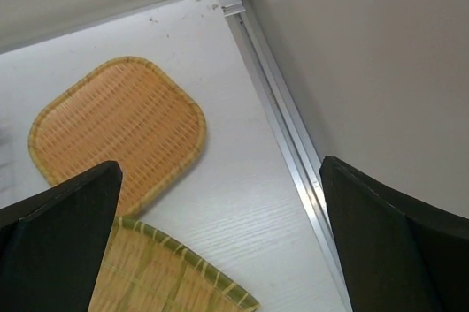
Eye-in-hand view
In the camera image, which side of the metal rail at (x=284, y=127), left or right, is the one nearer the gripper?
left
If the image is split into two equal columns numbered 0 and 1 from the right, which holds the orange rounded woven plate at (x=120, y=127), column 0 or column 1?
column 1
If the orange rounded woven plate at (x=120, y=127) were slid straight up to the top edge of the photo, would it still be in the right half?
no
